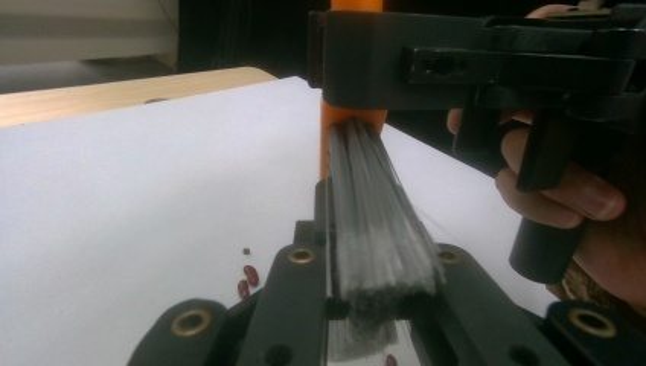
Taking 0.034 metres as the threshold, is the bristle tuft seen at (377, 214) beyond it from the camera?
Yes.

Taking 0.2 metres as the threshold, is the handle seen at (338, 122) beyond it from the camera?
No.

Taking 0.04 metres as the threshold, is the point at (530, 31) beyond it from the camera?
Yes.

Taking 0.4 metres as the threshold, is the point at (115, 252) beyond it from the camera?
No.

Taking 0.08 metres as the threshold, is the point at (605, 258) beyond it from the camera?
Yes.

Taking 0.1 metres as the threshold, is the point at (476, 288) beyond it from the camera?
No.

